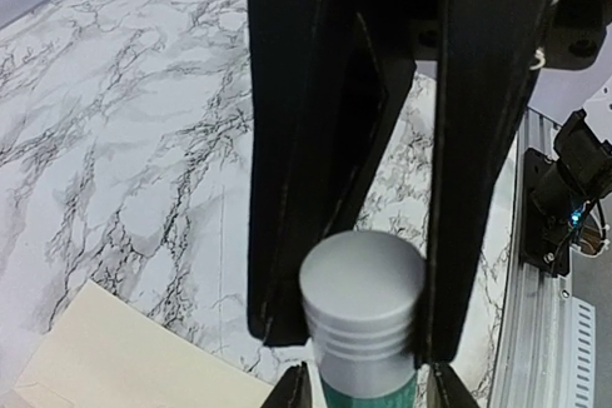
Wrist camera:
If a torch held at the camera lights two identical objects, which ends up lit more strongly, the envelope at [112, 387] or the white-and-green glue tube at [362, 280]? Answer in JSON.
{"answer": "the white-and-green glue tube"}
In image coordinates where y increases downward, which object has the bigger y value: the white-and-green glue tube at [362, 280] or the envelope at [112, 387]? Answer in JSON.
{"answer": "the envelope"}
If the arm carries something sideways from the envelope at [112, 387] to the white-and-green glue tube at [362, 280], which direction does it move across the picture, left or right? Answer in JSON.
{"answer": "right"}
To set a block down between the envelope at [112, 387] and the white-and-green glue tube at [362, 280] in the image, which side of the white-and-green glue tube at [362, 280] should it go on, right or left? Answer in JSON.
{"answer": "left"}
